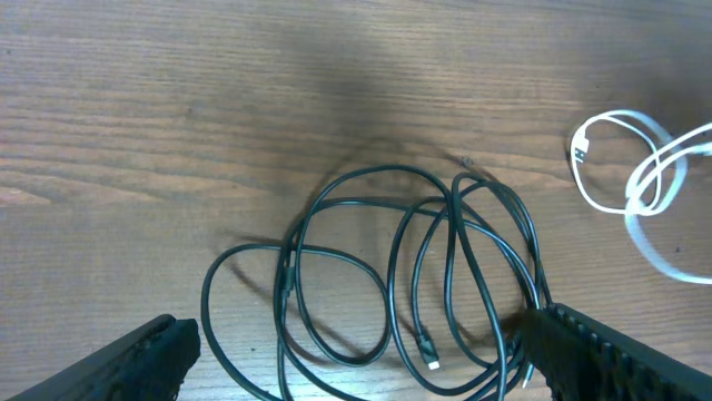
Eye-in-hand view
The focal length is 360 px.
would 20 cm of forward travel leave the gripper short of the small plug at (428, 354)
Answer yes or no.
No.
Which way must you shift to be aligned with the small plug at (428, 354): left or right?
right
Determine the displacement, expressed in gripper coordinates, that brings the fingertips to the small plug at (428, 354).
5.5 cm right, then 15.6 cm down, then 12.7 cm forward.
